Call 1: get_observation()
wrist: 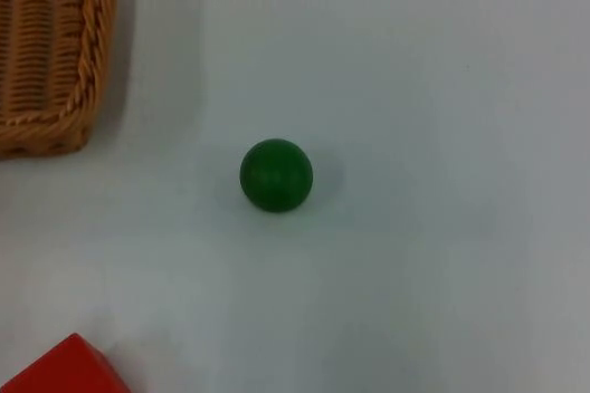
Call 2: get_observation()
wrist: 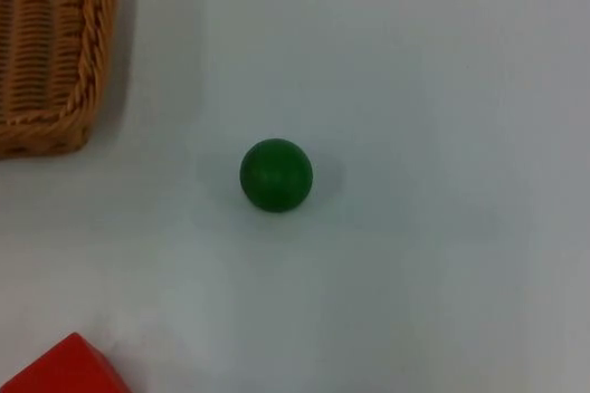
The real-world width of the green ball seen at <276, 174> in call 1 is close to 0.044 m.
